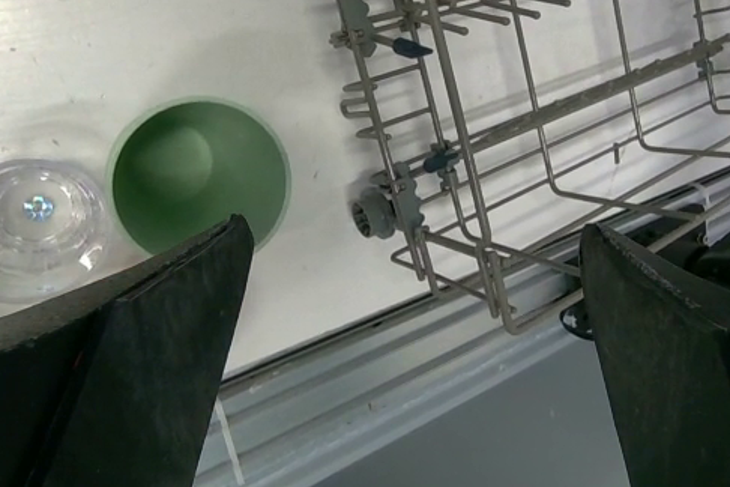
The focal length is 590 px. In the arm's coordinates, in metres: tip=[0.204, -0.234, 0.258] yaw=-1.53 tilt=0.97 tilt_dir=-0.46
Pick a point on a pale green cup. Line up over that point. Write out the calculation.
Pale green cup: pixel (200, 176)
Where the gripper would land: (195, 167)
Error right in the image ~ 0.003 m
Error up in the image ~ -0.006 m
Image right, in the arm's axes = (cos(yaw), sin(yaw)) = (cos(-1.53), sin(-1.53)) = (0.041, -0.999)
Image up, in the arm's axes = (-sin(yaw), cos(yaw)) = (0.999, 0.041)
Move = error right * image right + error up * image up = 0.003 * (0.041, -0.999) + (-0.006) * (0.999, 0.041) = (-0.006, -0.003) m
Target = tip + move = (0.204, -0.234) + (-0.006, -0.003) = (0.198, -0.237) m
Length of the move = sqrt((-0.006)**2 + (-0.003)**2) = 0.007 m
Lined up before the move (within 0.02 m)? 0.007 < 0.02, so yes
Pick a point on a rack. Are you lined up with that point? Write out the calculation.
Rack: pixel (559, 24)
Where the gripper would land: (195, 167)
Error right in the image ~ 0.290 m
Error up in the image ~ 0.111 m
Image right, in the arm's axes = (cos(yaw), sin(yaw)) = (cos(-1.53), sin(-1.53)) = (0.041, -0.999)
Image up, in the arm's axes = (-sin(yaw), cos(yaw)) = (0.999, 0.041)
Move = error right * image right + error up * image up = 0.290 * (0.041, -0.999) + 0.111 * (0.999, 0.041) = (0.123, -0.285) m
Target = tip + move = (0.204, -0.234) + (0.123, -0.285) = (0.327, -0.519) m
Length of the move = sqrt(0.123**2 + (-0.285)**2) = 0.310 m
Lined up (within 0.02 m)? 0.310 >= 0.02, so no
